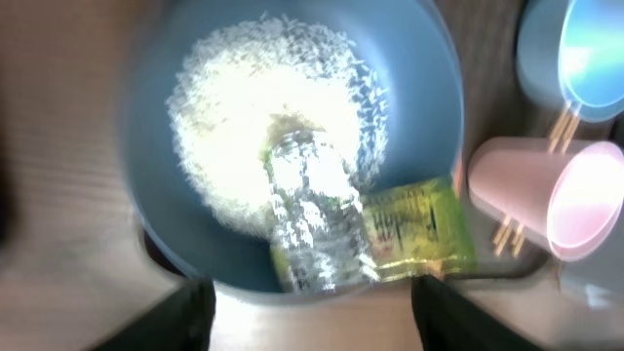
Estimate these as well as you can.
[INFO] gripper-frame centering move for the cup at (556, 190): 15.9 centimeters right / 2.7 centimeters down
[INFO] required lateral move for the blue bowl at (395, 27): right
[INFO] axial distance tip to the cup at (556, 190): 11.0 centimeters
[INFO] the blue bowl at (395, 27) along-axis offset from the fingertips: 16.5 centimeters
